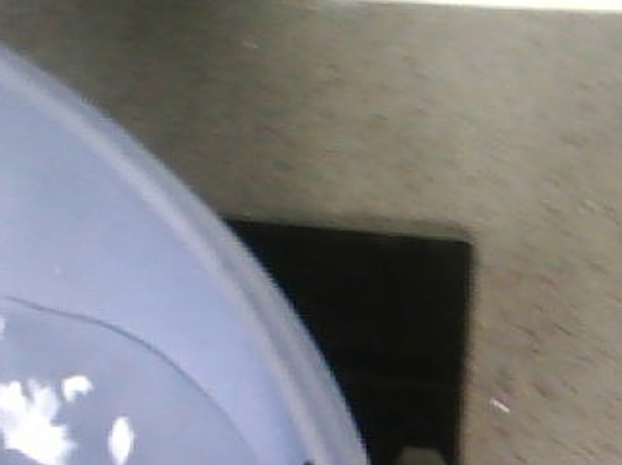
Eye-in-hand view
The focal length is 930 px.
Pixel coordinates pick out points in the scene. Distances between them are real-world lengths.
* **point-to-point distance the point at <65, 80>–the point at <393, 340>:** 0.186 m
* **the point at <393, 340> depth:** 0.347 m
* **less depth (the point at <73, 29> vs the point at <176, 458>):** the point at <176, 458>
